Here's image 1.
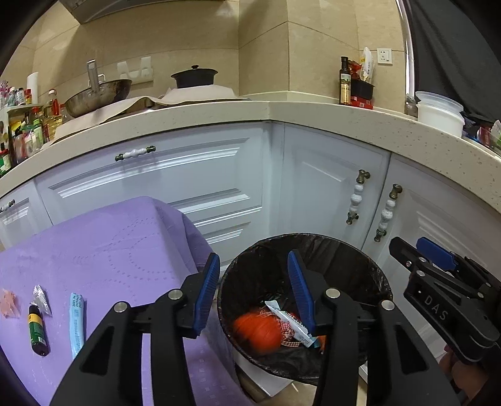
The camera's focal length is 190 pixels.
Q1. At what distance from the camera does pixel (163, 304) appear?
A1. Roughly 6.9 cm.

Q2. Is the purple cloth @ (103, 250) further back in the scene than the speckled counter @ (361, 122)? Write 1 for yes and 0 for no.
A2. 0

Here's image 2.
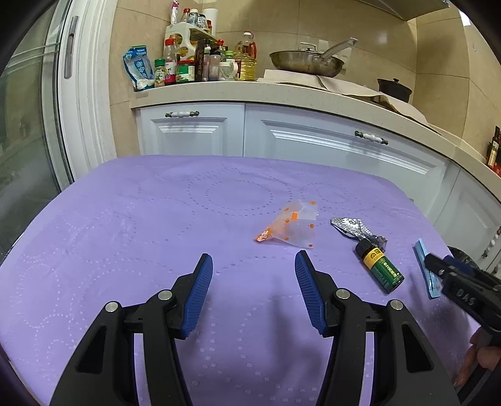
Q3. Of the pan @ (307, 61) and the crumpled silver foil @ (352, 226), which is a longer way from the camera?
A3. The pan.

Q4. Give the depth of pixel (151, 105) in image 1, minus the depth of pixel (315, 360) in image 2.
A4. 33.4 cm.

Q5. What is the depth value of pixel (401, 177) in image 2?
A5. Roughly 52.5 cm.

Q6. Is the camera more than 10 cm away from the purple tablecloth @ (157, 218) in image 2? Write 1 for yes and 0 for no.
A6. 1

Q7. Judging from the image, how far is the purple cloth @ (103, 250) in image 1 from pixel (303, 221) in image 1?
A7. Roughly 50.5 cm.

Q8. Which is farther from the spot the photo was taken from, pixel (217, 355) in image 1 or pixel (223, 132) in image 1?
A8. Pixel (223, 132) in image 1.

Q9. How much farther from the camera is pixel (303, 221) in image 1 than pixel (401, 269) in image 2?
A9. 38.4 cm.

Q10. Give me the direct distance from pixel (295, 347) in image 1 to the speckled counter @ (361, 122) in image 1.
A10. Roughly 42.7 cm.

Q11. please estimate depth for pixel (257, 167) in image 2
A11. Roughly 37.2 cm.

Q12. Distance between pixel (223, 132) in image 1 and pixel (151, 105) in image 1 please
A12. Roughly 23.3 cm.

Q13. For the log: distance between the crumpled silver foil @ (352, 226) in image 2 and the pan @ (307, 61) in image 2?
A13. Roughly 63.9 cm.

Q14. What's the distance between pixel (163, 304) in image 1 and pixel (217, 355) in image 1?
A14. Roughly 10.9 cm.

